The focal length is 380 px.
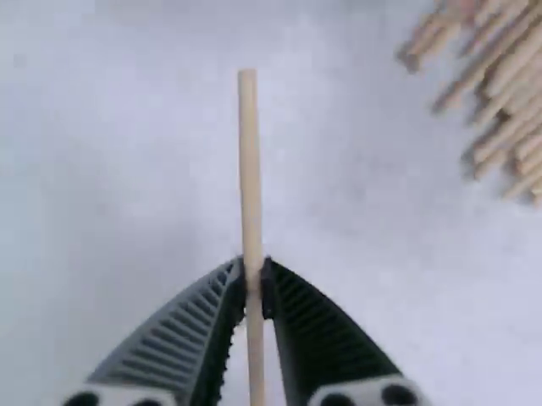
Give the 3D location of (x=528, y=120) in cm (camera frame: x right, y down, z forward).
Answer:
(10.2, -3.3, 15.2)

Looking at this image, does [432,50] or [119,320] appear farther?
[119,320]

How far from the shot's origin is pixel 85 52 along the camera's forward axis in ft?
0.600

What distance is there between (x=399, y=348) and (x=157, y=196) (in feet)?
0.492

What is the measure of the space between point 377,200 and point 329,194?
0.073 ft

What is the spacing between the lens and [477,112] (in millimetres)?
160

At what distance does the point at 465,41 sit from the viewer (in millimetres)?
150

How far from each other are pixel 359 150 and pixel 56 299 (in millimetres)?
205

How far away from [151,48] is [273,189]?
86 mm

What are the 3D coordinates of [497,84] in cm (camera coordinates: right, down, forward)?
(8.9, -4.7, 15.1)

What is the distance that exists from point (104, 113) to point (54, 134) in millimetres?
33

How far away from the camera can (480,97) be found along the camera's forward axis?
0.517ft

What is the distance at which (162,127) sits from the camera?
0.189 metres

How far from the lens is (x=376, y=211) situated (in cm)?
18.2

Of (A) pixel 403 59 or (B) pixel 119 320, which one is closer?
(A) pixel 403 59

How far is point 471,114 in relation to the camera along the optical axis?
0.161 metres

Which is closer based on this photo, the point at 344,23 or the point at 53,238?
the point at 344,23

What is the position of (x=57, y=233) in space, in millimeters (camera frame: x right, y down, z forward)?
(-125, 17, 224)

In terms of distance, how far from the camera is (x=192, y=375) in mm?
82

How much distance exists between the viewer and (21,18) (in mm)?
182
